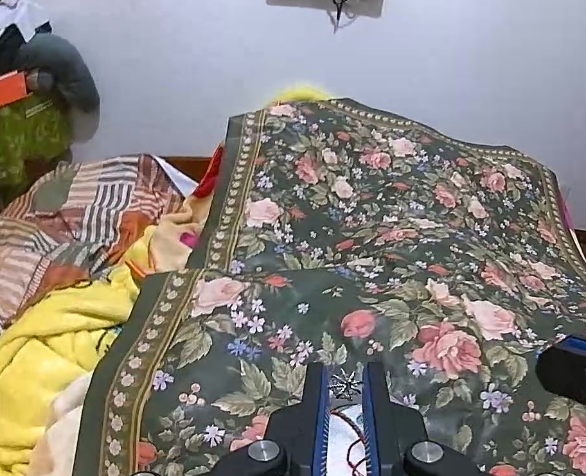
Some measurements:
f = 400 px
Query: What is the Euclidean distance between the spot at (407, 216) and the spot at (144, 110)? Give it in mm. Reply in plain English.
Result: distance from the spot at (407, 216) to the spot at (144, 110) is roughly 1287 millimeters
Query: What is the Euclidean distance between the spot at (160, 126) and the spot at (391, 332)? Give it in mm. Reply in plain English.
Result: distance from the spot at (160, 126) to the spot at (391, 332) is roughly 1481 millimeters
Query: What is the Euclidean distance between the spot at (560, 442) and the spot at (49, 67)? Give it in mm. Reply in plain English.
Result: distance from the spot at (560, 442) to the spot at (49, 67) is roughly 1666 millimeters
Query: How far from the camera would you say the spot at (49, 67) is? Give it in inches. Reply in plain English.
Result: From where the picture was taken, the spot at (49, 67) is about 45.6 inches away.
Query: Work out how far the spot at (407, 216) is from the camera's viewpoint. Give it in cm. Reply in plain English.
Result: The spot at (407, 216) lies at roughly 61.6 centimeters from the camera.
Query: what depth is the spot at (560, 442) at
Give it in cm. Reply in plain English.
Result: In this image, the depth of the spot at (560, 442) is roughly 23.4 centimeters.
